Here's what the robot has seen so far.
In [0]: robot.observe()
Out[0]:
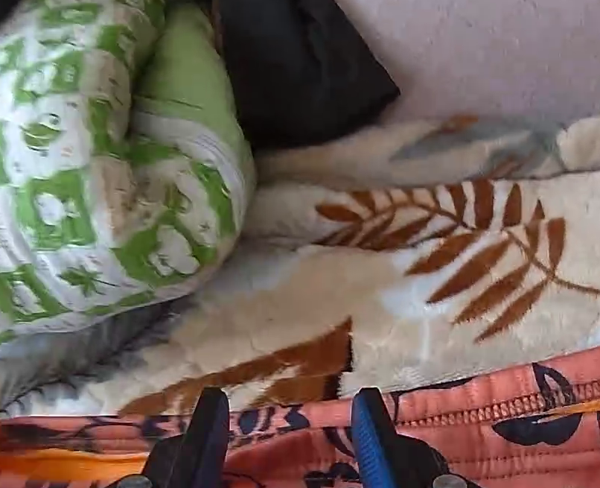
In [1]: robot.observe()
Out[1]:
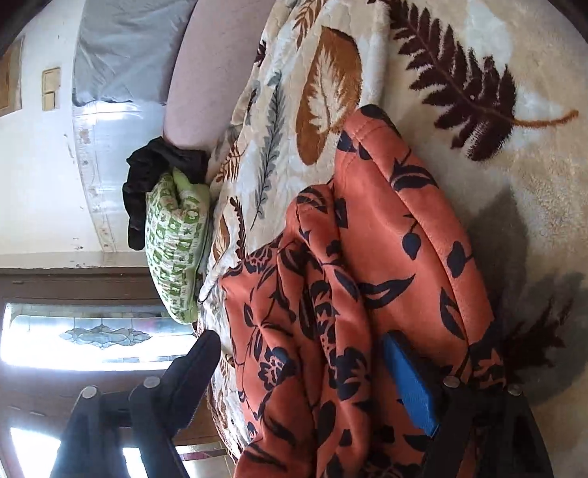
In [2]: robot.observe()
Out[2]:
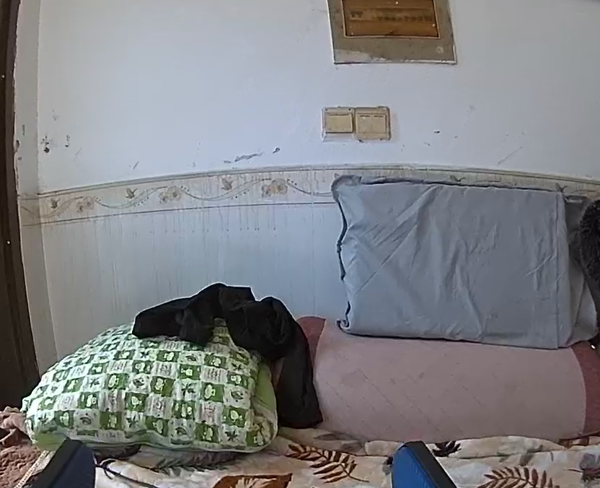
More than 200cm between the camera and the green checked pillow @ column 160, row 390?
No.

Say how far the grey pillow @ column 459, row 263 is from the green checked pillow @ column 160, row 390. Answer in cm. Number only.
70.2

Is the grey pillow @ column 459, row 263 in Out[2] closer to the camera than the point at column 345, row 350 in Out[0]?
No.

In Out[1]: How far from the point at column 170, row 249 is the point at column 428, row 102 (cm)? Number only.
63.4

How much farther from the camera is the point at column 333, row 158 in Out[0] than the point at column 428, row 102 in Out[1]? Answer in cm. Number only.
16.7

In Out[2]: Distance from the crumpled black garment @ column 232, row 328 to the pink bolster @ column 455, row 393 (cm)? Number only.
50.2

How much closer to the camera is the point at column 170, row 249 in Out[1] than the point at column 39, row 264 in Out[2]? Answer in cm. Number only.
69.8

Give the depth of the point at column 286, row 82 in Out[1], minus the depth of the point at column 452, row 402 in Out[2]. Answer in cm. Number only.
-55.0

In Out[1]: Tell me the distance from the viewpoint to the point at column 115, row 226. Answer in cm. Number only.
101.4

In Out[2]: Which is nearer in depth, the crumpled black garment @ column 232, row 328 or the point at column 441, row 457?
point at column 441, row 457

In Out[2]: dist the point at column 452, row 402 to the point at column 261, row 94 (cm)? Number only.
89.1

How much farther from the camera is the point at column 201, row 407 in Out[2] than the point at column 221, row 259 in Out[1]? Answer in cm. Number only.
28.4

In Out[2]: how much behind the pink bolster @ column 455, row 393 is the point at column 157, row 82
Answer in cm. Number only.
34.3

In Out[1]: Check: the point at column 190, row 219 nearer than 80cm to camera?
Yes.

